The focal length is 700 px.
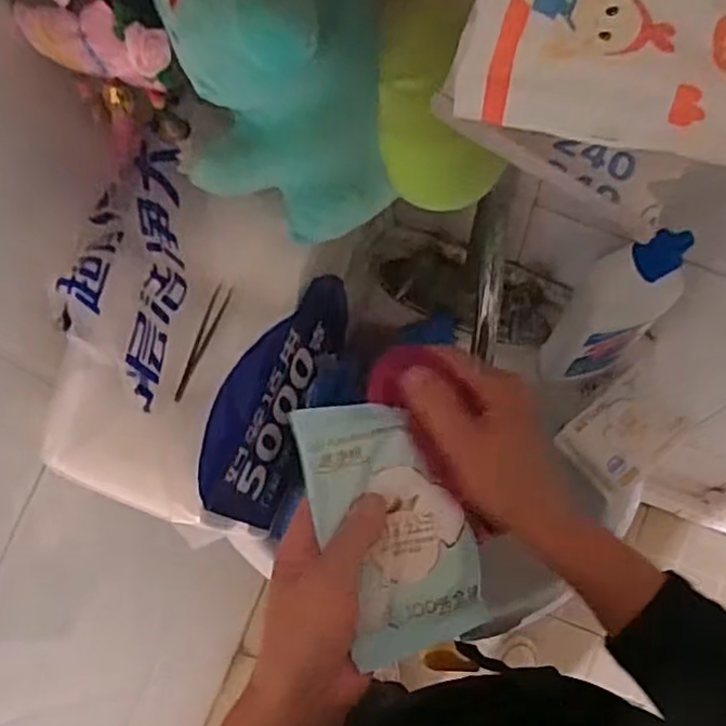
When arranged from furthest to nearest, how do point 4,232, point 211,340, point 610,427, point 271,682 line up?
1. point 610,427
2. point 211,340
3. point 4,232
4. point 271,682

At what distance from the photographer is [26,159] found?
1.636ft

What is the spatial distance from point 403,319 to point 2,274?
34.6 cm

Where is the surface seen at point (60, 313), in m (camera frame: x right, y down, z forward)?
(-0.212, -0.025, 0.554)

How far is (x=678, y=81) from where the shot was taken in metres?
0.231

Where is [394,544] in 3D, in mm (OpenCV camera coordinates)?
(19, 109, 396)

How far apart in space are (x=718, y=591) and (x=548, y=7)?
1442 mm

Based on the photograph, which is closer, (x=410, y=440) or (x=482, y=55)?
(x=482, y=55)

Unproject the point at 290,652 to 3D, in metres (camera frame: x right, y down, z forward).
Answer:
(-0.038, 0.156, 0.354)

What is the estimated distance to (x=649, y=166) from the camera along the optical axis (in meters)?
0.268

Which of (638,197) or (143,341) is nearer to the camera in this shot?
(638,197)

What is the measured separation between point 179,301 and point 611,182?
1.093ft

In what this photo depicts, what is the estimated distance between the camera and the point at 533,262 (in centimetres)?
74.6

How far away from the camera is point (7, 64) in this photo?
0.468 m

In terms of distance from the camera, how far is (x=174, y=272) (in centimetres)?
52.0

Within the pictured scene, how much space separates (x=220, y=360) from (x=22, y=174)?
15.9 centimetres

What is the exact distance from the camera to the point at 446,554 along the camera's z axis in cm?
39.9

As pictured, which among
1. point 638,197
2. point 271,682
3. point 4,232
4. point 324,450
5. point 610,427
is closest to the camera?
point 638,197

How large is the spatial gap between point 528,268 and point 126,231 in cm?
40.1

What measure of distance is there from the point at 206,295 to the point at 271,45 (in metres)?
0.190

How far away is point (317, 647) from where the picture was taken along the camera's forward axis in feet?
1.168

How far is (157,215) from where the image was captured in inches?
20.45

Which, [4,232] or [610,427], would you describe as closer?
[4,232]
